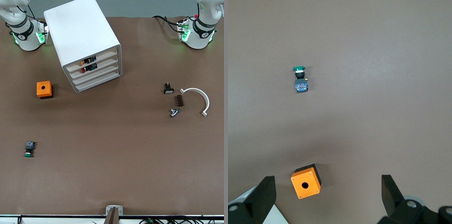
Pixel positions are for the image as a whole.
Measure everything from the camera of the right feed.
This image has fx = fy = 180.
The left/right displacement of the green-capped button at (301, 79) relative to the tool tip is 11 cm left.
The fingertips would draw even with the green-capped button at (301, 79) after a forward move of 42 cm.
